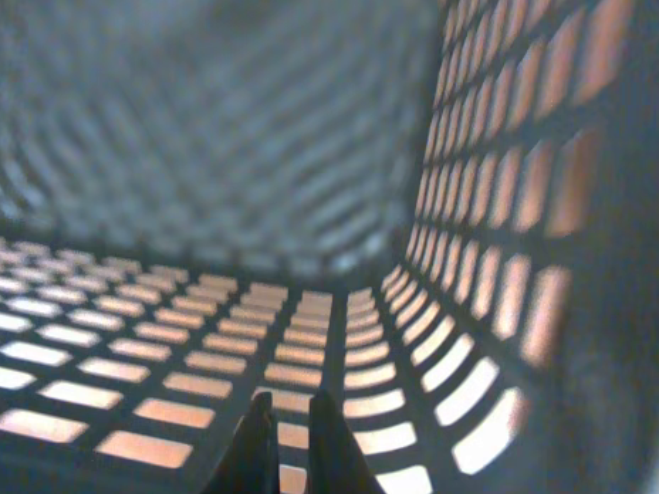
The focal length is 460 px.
Say the depth of pixel (347, 180).
A: 154 mm
B: 1507 mm
C: 705 mm
D: 330 mm
Answer: D
What's the distance to pixel (90, 80) from the camera position?
A: 735 mm
B: 3546 mm
C: 1615 mm
D: 335 mm
Answer: D
From where this photo was taken, how far away is pixel (253, 66)?
A: 698 mm
B: 327 mm
Answer: B
